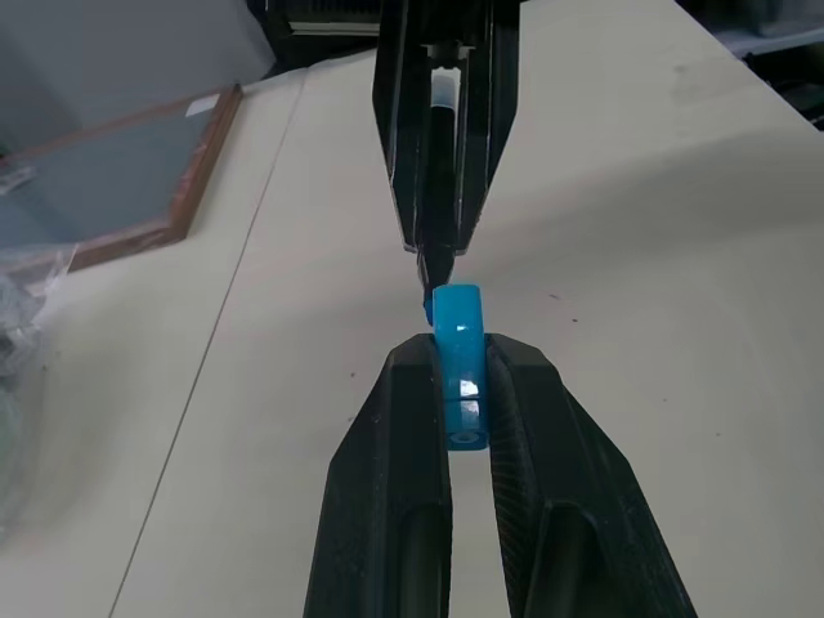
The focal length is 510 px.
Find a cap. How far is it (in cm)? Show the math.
Position in the image: (458, 348)
Edge pixels: (455, 285), (466, 449)
Span in pixels = √((466 − 455)² + (449 − 285)²) = 164 px
True span ≈ 3.1 cm
Distance = focal length × true span ÷ span in pixels = 510 × 3.1 ÷ 164 = 9.6 cm
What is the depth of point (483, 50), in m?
0.13
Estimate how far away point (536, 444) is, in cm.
6.6
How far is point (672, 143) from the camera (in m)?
0.32
